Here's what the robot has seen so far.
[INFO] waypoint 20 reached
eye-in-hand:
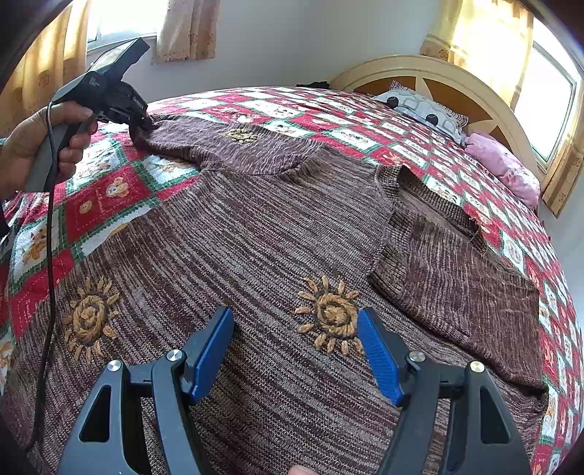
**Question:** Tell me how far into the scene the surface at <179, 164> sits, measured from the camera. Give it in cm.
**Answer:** 21.9

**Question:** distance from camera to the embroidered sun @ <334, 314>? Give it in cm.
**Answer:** 13.1

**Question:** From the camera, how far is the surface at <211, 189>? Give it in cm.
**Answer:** 18.6

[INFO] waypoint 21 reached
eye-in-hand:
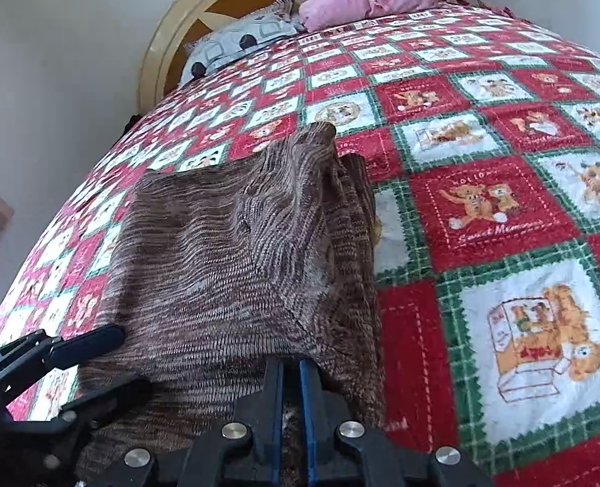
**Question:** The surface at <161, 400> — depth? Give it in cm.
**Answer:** 12.6

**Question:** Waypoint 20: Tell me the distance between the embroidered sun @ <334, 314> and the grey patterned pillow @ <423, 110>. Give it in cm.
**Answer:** 143.5

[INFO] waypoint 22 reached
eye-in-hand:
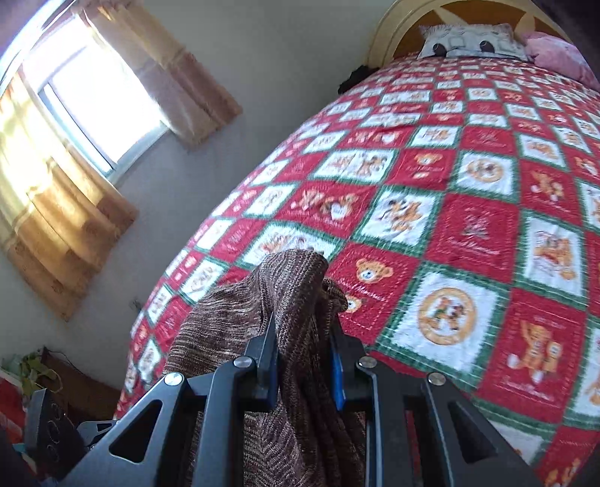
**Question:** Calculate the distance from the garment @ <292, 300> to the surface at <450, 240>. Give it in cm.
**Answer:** 18.0

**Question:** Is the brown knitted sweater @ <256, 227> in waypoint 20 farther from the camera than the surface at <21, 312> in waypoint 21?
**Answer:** Nope

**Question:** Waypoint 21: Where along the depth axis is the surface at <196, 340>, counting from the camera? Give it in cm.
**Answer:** 13.7

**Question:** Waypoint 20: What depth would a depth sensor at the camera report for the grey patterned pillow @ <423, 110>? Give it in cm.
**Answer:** 97.7

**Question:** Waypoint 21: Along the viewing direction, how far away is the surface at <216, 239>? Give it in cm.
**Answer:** 18.6

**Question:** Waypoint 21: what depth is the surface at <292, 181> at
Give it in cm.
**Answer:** 18.5

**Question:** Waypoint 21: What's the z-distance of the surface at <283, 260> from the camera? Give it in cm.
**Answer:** 14.0

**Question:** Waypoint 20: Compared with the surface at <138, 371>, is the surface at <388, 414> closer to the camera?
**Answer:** Nope

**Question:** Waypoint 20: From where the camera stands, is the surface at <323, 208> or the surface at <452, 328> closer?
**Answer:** surface at <452, 328>

